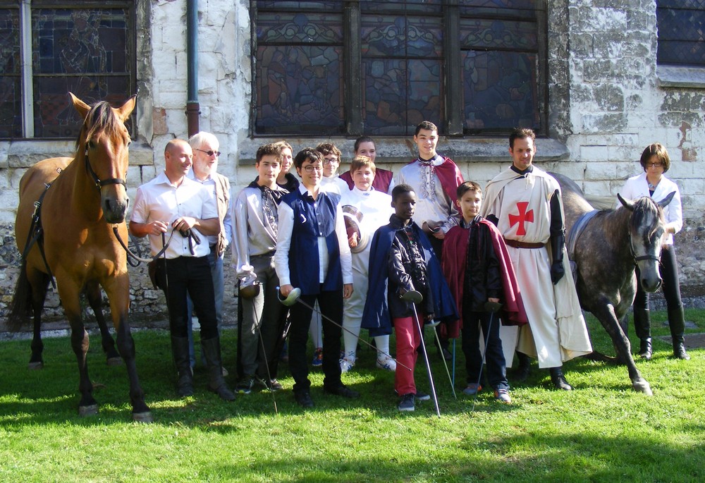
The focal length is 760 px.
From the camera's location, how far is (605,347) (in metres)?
7.55

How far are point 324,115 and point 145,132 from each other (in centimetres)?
220

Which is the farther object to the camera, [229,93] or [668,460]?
[229,93]

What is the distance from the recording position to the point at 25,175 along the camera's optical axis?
7.44 m

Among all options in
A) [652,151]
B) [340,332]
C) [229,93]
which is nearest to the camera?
[340,332]

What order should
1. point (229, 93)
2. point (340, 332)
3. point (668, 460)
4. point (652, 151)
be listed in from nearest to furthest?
point (668, 460), point (340, 332), point (652, 151), point (229, 93)

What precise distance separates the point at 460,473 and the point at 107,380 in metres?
3.45

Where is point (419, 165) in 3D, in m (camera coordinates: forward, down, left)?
(6.88, -0.69, -0.60)

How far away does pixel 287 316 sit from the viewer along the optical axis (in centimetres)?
617

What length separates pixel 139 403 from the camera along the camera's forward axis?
17.5 feet

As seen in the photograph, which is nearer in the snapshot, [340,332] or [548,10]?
[340,332]

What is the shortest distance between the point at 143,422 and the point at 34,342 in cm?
241

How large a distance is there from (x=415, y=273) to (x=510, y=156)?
438 centimetres

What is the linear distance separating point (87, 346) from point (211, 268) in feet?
3.92

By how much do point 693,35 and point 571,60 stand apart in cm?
213

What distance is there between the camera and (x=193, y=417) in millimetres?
5340

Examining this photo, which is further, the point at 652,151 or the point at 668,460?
the point at 652,151

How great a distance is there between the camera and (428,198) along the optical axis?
268 inches

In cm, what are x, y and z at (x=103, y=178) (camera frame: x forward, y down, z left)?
(505, -42, 165)

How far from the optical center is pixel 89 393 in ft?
18.0

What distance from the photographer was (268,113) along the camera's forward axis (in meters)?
9.41

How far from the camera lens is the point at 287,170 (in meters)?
6.48

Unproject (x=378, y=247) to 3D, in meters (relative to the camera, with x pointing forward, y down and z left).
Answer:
(5.68, 0.05, -0.20)
